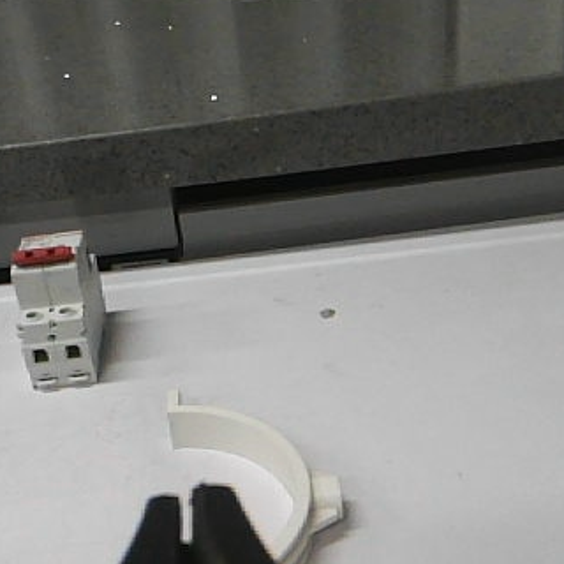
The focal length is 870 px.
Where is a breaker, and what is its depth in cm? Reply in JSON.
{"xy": [57, 284], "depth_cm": 45.5}
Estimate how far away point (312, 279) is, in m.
0.537
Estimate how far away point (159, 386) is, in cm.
45.9
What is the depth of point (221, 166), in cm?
53.9
